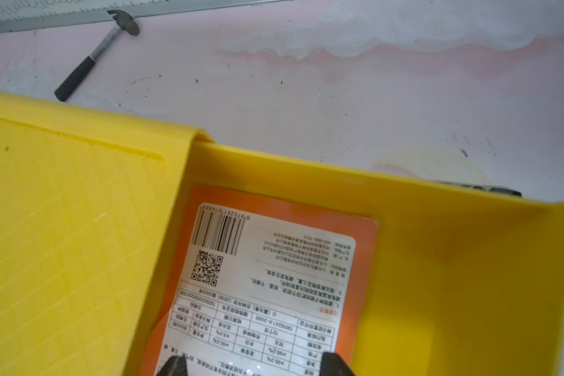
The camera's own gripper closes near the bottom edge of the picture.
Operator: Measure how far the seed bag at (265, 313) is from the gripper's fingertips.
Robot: About 5 centimeters from the seed bag at (265, 313).
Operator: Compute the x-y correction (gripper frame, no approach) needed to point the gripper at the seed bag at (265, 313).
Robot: Shift 1 centimeter right and 2 centimeters down.
